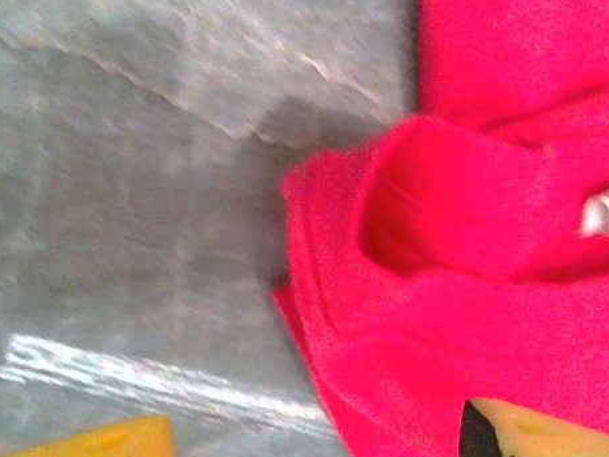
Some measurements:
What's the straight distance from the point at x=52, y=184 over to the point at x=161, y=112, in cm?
Approx. 2.9 cm
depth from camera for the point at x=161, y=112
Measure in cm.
Approx. 12.1 cm
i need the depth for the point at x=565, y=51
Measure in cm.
Approx. 13.8 cm
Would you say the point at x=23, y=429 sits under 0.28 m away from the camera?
Yes
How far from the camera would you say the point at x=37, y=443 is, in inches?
Approx. 5.2 in
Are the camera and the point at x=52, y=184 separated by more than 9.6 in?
No
